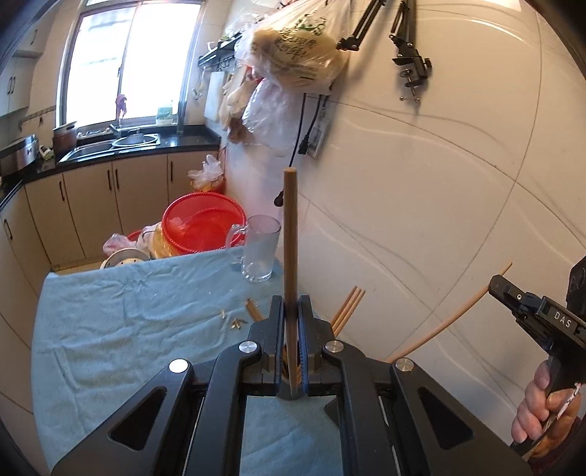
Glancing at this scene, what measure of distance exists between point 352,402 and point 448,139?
426 mm

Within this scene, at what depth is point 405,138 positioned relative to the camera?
1.210 feet

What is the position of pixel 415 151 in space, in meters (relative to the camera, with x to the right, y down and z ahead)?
(0.240, -0.179, 0.359)

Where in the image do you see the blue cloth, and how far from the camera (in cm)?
[121,322], 35.4 cm

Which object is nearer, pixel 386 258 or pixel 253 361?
pixel 253 361

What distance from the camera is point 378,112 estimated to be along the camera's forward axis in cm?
40.2

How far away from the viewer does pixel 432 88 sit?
0.924 ft

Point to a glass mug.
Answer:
(259,252)

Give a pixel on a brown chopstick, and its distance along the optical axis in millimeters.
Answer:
(290, 234), 100 millimeters

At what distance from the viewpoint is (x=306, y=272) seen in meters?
0.73

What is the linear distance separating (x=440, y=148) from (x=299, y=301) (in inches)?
15.34

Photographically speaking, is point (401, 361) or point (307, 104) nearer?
point (401, 361)

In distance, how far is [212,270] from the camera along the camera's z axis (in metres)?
0.55

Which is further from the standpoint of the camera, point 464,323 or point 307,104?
point 307,104

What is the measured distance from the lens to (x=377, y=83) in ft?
1.24

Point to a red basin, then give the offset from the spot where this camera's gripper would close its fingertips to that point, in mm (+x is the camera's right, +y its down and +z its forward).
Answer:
(199, 225), offset (-405, -117, 809)

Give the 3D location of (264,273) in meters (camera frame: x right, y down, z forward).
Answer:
(-0.067, 0.073, 0.563)

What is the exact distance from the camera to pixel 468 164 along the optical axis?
275mm

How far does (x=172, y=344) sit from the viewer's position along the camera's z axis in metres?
0.36

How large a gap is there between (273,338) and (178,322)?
41.4 cm

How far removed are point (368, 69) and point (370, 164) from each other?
0.24 meters
